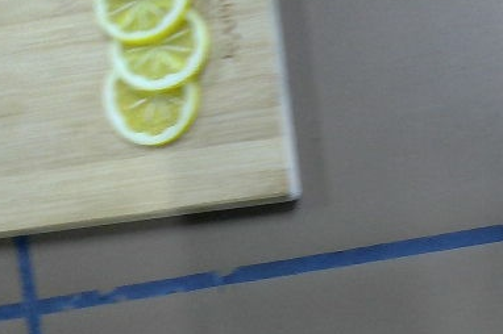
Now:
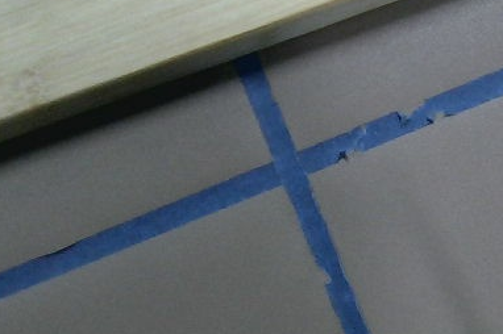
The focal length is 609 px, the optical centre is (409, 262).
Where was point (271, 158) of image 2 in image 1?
[22, 300]
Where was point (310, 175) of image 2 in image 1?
[40, 315]
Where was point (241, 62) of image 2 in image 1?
[18, 239]
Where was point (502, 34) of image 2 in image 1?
[166, 258]
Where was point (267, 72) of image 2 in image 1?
[31, 249]
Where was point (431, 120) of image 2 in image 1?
[114, 300]
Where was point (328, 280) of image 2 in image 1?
out of view
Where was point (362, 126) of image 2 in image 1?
[75, 294]
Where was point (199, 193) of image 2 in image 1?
out of view
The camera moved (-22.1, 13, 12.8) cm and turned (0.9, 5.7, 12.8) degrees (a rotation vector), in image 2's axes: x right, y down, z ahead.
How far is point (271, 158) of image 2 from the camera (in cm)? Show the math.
In image 1: (22, 300)
Lens distortion: small
Corrected for the turn = (22, 300) rotated by (-0.9, -5.7, -12.8) degrees = (-49, 411)
Disparity in x = -49 − 271 = -320 px
Pixels from centre = -49 − 409 = -458 px
Depth = (focal length × move right − pixels from centre × move ahead) ÷ disparity = (609 × (-22.1) − (-458) × 12.8) ÷ (-320) = (-13458.9 − (-5862.4)) ÷ (-320) = -7596.5 ÷ (-320) = 23.7 cm
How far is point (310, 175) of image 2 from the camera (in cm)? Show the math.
In image 1: (40, 315)
Lens distortion: small
Corrected for the turn = (40, 315) rotated by (-0.9, -5.7, -12.8) degrees = (-25, 422)
Disparity in x = -25 − 310 = -335 px
Pixels from centre = -25 − 409 = -434 px
Depth = (focal length × move right − pixels from centre × move ahead) ÷ disparity = (609 × (-22.1) − (-434) × 12.8) ÷ (-335) = (-13458.9 − (-5555.2)) ÷ (-335) = -7903.7 ÷ (-335) = 23.6 cm
